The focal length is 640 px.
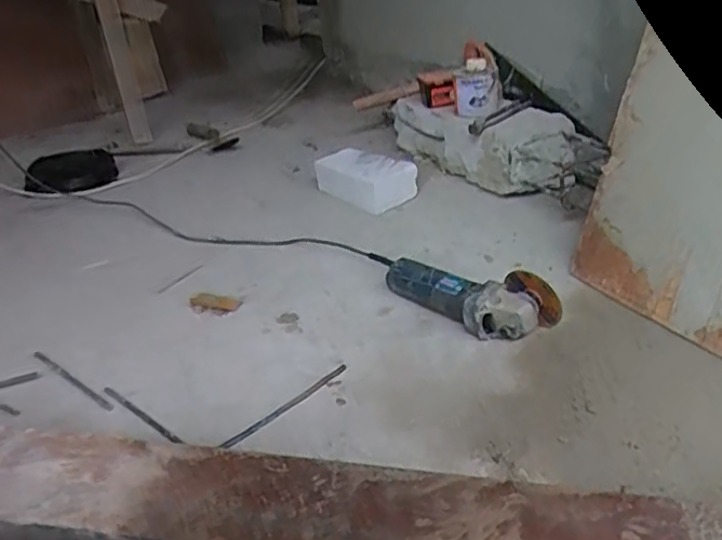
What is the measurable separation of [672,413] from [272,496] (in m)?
0.484

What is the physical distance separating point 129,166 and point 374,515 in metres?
1.294

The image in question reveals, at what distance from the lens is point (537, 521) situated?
551mm

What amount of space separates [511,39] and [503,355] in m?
0.805

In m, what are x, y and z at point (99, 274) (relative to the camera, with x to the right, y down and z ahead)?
(-0.464, 0.009, 1.143)

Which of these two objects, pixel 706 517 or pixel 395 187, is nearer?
pixel 706 517

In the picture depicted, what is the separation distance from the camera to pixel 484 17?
1.404m

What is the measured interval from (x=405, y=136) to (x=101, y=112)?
1.086 meters

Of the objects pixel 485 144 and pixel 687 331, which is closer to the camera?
pixel 687 331

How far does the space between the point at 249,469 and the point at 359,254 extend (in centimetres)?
54.8

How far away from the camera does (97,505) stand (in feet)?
2.006

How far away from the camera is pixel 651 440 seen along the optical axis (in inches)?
29.19

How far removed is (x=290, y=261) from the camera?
1.118 metres

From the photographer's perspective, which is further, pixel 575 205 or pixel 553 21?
pixel 553 21

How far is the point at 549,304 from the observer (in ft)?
2.932

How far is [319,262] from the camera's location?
107.9 centimetres

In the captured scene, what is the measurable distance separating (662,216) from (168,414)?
73.3cm

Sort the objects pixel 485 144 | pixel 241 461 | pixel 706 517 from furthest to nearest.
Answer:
pixel 485 144 > pixel 241 461 > pixel 706 517

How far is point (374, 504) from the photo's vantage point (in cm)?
58.5

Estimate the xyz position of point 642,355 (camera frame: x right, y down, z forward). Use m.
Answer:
(0.378, 0.115, 0.863)

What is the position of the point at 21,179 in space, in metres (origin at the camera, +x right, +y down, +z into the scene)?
(-0.740, -0.196, 1.401)

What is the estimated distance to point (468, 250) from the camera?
1154 mm

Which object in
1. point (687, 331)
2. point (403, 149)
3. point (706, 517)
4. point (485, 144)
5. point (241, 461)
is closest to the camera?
point (706, 517)
